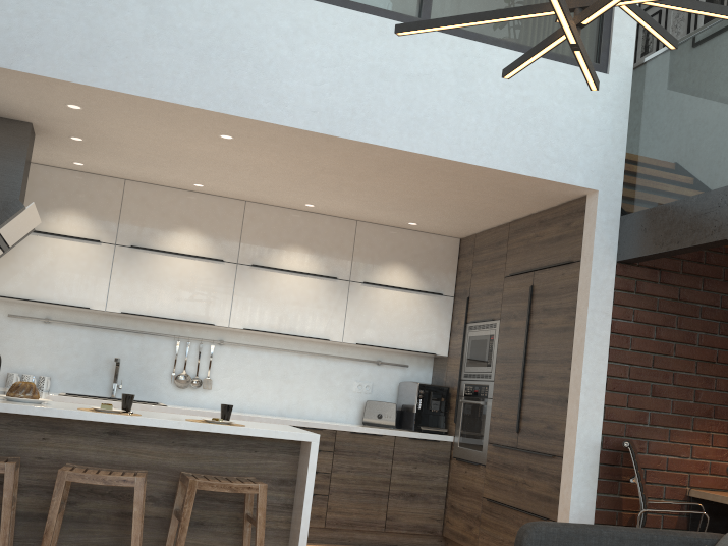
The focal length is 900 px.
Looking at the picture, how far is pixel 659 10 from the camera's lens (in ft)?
24.2

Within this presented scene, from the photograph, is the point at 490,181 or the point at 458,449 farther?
the point at 458,449

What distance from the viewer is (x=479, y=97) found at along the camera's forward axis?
5038mm

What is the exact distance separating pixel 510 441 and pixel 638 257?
1.54 metres

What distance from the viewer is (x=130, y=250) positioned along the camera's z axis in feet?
21.2

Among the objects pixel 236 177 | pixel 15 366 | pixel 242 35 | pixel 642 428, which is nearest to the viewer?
pixel 242 35

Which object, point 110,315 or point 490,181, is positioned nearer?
point 490,181

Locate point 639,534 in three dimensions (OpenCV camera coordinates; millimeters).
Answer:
(1123, 1063, 3607)

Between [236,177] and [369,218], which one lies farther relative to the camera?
[369,218]

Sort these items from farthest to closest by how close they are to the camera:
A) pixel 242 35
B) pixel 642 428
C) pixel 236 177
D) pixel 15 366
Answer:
1. pixel 15 366
2. pixel 236 177
3. pixel 642 428
4. pixel 242 35

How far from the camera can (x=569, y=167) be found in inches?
203

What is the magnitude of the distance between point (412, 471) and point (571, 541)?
315 centimetres

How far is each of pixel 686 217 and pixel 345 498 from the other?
3.20m

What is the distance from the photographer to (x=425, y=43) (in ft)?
16.3

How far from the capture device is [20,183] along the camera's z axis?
17.2ft

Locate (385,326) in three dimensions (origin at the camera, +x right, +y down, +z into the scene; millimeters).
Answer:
(166, 412, 6935)

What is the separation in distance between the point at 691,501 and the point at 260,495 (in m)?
2.56

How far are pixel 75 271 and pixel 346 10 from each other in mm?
2778

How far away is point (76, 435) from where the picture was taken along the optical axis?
14.7 feet

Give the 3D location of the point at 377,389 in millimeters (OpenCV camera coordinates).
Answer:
(107, 932, 7197)

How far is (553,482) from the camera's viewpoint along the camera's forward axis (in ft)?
17.0

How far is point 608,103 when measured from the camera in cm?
527

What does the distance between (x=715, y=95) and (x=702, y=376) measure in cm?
169
